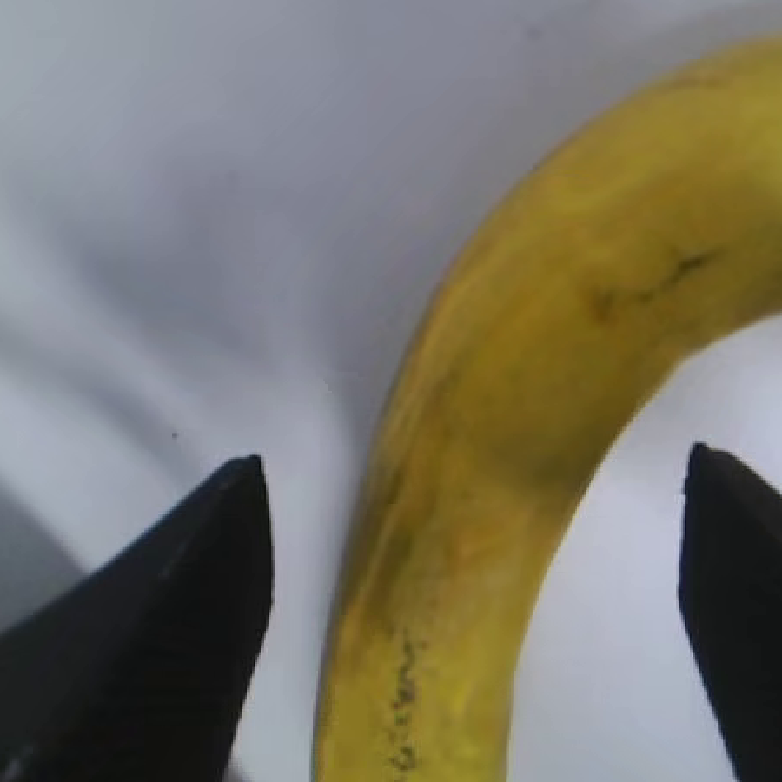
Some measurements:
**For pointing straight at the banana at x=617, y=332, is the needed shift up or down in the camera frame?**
up

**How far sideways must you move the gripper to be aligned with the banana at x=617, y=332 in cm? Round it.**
right: 2

